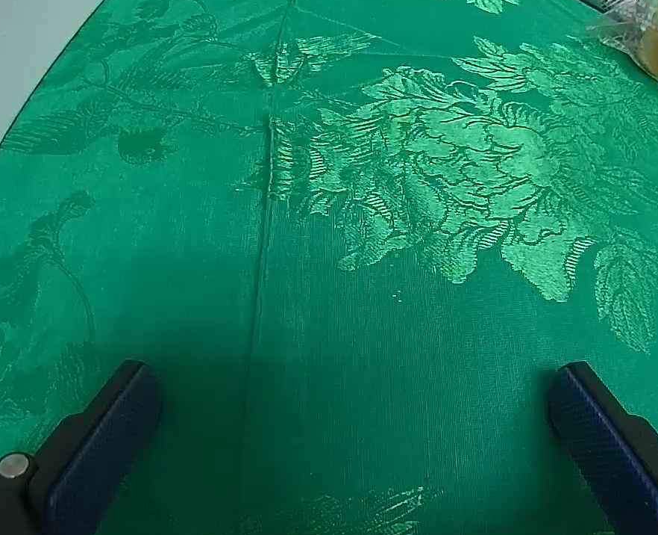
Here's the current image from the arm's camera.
camera to pixel (200, 443) distance pls
I need it in centimeters. No need to be exact. Reply in plain English.
Estimated at 11 cm.
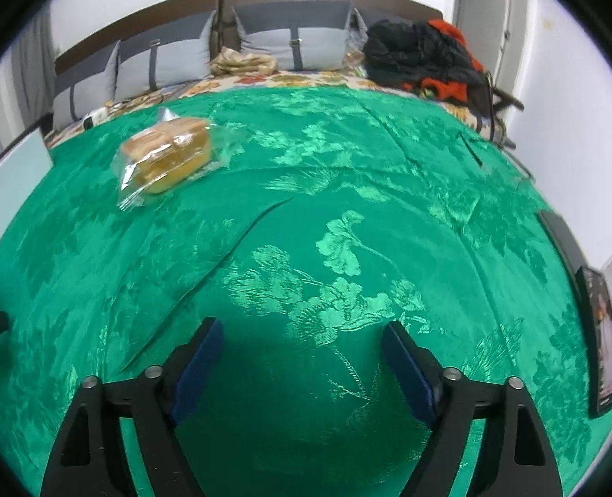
camera to pixel (399, 204) distance pls
I need it in centimeters. No need to be exact. Reply in plain English.
Estimated at 19 cm.
